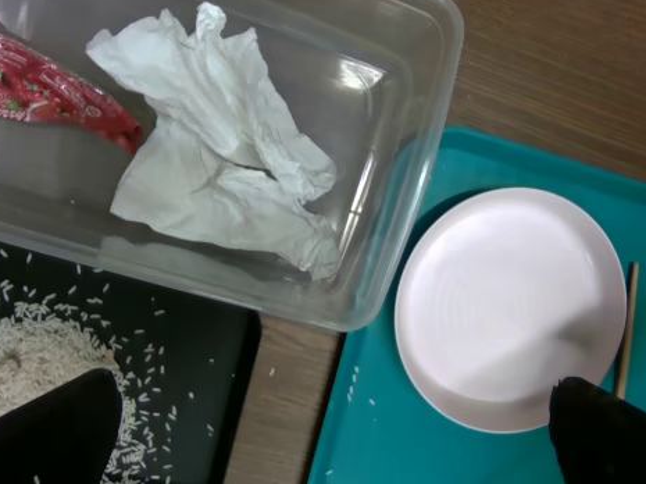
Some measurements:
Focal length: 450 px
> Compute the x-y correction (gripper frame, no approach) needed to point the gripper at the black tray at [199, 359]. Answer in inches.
Left 4.0 inches; down 6.1 inches.
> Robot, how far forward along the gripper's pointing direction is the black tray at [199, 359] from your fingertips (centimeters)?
18.4 centimeters.
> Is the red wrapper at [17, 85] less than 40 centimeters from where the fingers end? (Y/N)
Y.
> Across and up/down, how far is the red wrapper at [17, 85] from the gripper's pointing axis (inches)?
Left 7.9 inches; up 1.3 inches.
